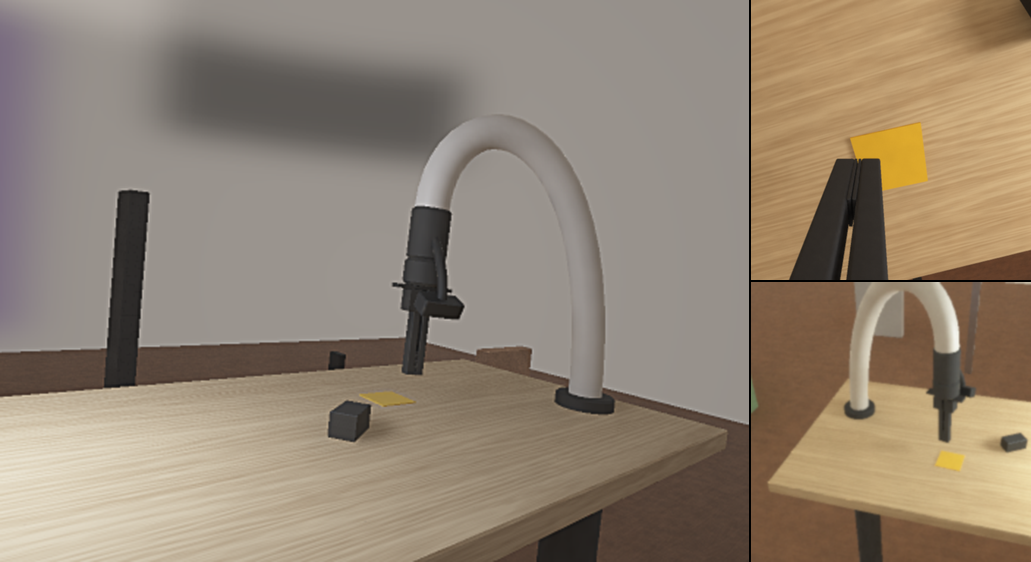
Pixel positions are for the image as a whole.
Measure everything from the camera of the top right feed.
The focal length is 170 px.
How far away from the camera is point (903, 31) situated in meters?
0.120

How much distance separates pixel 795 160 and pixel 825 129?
0.133 feet

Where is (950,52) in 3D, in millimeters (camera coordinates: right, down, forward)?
(43, -63, 129)

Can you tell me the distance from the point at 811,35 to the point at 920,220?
0.196 metres

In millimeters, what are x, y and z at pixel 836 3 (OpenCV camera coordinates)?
(-36, -87, 108)

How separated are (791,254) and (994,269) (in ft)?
7.186

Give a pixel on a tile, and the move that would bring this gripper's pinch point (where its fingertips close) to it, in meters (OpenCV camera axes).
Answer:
[895, 154], offset (0.024, -0.006, 0.045)

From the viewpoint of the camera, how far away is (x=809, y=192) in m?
0.161

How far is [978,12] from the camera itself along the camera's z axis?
4.79 inches

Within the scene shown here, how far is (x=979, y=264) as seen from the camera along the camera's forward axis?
1671 millimetres

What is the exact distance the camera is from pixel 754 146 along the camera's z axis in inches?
5.39

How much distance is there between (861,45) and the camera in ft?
0.391

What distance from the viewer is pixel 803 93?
126 mm

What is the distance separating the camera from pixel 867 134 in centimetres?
14.3

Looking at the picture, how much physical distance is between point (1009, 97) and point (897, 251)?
0.655ft

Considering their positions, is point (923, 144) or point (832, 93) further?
point (923, 144)
